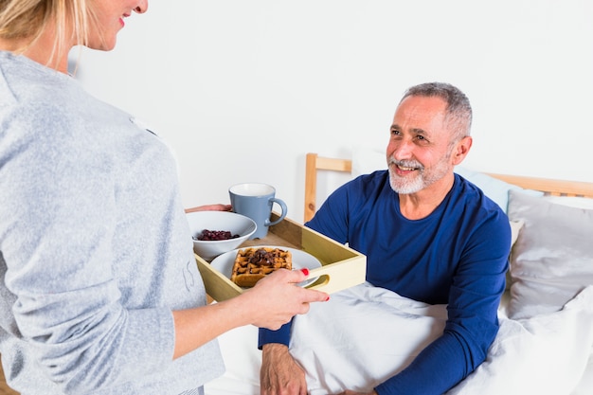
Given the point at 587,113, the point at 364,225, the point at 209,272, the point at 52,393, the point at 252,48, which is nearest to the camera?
the point at 52,393

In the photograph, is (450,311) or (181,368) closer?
(181,368)

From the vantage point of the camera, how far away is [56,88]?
581 millimetres

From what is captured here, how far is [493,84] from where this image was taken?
72.8 inches

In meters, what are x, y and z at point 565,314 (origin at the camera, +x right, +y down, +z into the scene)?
(0.77, 0.34, 1.41)

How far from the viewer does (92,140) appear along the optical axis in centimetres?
58

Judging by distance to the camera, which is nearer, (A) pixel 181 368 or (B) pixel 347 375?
(A) pixel 181 368

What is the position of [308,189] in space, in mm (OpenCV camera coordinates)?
(52, -34, 2166)

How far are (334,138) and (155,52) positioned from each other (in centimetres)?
97

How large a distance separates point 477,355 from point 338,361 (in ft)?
1.14

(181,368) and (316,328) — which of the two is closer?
(181,368)

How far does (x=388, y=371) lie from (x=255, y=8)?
1.58 metres

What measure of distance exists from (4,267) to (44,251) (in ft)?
0.47

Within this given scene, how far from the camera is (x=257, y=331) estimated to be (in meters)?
1.45

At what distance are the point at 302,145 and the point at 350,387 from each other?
1.17 meters

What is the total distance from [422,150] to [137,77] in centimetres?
159

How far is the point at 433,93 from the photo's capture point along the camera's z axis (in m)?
1.39

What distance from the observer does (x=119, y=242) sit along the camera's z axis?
25.7 inches

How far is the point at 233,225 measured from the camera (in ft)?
3.76

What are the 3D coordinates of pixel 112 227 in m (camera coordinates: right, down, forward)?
(-0.22, 0.04, 0.59)

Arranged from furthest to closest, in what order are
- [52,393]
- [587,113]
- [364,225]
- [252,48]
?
[252,48] → [587,113] → [364,225] → [52,393]

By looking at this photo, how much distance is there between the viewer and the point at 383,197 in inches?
58.7

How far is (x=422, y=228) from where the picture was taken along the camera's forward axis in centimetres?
139
